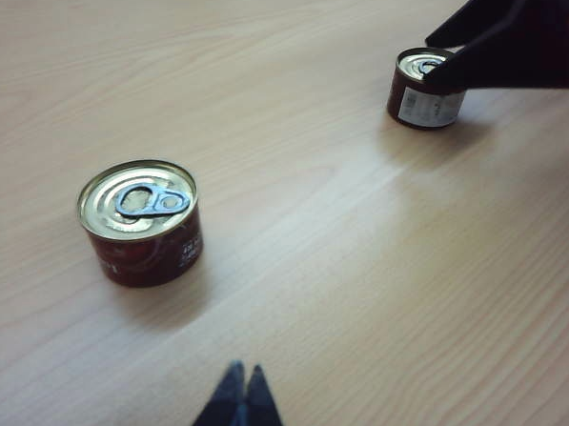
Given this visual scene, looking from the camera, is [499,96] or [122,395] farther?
[499,96]

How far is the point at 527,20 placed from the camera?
0.776 ft

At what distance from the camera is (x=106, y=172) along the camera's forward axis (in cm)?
21.4

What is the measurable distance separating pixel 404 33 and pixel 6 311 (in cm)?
40.9

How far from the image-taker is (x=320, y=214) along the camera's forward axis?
0.838 feet

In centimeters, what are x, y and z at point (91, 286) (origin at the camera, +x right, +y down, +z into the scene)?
(-9.6, 3.6, 21.8)

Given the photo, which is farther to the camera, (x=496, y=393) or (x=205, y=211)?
(x=205, y=211)

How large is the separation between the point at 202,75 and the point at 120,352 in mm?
247

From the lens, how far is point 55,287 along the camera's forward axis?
217mm

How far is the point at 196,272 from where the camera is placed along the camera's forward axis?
225 millimetres

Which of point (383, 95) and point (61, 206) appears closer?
point (61, 206)

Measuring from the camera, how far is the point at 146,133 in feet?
1.01

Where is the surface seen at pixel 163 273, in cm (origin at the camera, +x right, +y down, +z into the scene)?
(-5.9, 2.9, 21.2)

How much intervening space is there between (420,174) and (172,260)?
0.17 metres

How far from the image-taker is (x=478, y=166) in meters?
0.29

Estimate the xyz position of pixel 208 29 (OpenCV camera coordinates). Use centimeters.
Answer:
(-7.6, -18.3, 43.1)

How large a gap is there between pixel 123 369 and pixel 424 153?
22.7 centimetres

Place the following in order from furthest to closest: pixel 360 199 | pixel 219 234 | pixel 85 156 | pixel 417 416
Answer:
1. pixel 85 156
2. pixel 360 199
3. pixel 219 234
4. pixel 417 416

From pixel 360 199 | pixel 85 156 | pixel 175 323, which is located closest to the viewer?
pixel 175 323

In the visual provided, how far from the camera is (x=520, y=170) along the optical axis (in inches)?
11.37

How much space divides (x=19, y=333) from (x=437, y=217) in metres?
0.23

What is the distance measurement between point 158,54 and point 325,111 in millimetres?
168

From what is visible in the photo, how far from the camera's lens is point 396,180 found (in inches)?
10.97
